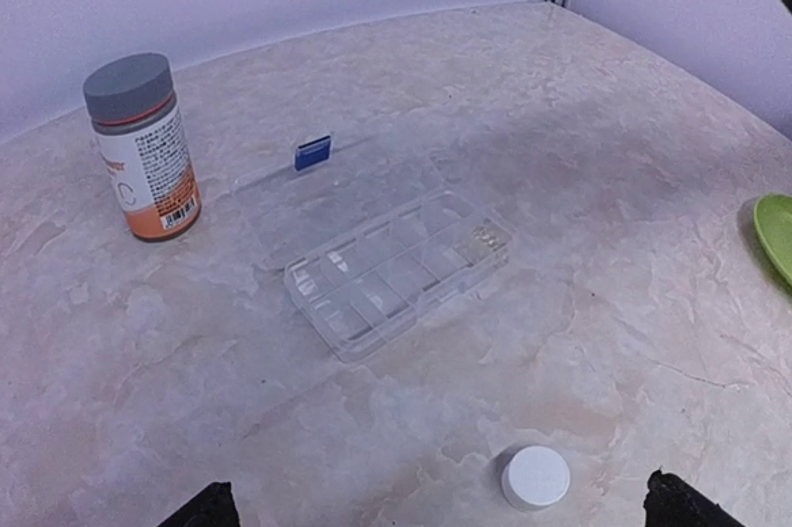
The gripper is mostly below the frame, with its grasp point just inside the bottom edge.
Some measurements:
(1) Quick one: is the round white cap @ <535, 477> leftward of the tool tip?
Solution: No.
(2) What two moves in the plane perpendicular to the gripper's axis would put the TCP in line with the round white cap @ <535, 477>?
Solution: 4.2 cm right and 7.7 cm down.
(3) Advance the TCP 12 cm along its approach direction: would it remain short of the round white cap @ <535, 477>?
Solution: No.
